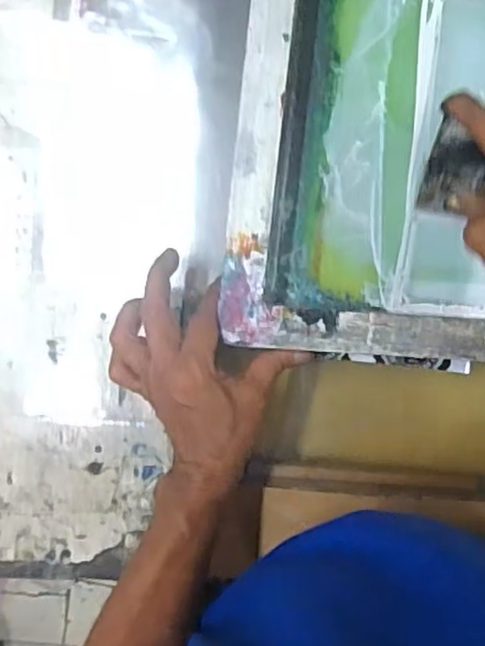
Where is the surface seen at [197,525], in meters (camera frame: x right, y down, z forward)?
(-0.026, 0.137, 0.451)

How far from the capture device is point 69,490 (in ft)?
1.770

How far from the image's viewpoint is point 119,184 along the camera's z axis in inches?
21.20

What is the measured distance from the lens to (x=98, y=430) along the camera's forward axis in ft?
1.760

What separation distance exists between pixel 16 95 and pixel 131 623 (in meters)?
0.386

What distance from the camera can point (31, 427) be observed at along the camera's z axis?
54.2cm

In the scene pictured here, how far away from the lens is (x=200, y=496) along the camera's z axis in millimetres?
458

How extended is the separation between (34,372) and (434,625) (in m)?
0.375

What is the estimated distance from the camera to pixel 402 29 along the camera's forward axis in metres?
0.491

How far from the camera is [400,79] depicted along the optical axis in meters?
0.493

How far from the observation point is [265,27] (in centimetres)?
47.0

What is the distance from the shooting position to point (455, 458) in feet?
1.717

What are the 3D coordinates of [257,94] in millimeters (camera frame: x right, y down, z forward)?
(15, -160, 473)

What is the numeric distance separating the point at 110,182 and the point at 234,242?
4.80 inches

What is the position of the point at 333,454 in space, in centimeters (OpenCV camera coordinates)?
(8.0, 11.1, 54.1)
